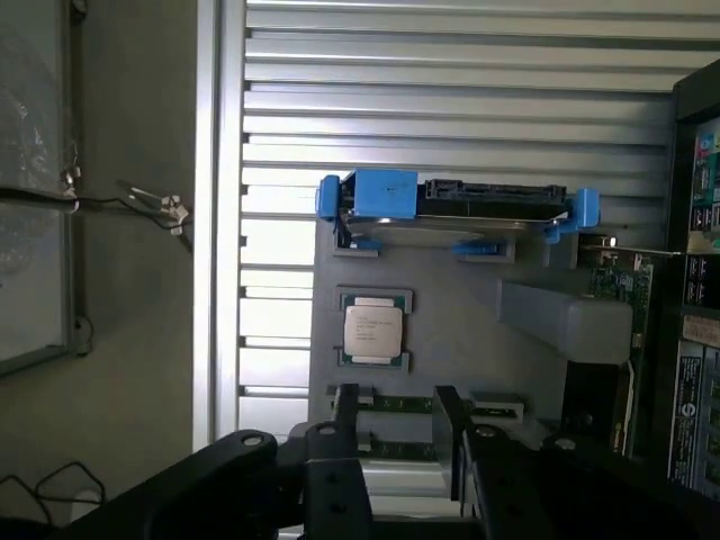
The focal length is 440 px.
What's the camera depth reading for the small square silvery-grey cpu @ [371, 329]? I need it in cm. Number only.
32.7
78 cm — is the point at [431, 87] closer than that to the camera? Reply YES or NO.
YES.
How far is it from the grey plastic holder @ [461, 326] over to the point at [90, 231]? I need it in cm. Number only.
115.5
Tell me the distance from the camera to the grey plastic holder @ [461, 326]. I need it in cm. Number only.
34.0
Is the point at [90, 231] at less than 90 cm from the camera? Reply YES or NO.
NO.
